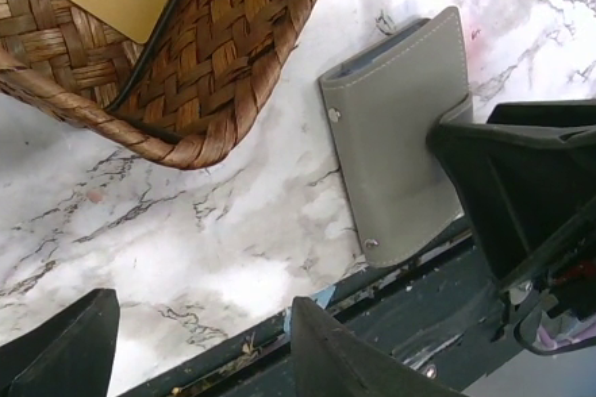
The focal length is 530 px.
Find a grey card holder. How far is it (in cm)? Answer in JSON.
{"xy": [393, 91], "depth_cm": 23.8}
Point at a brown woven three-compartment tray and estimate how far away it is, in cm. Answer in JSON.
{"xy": [177, 100], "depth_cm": 14.7}
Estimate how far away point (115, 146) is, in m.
0.192
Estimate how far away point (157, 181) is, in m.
0.206
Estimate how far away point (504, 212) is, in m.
0.215
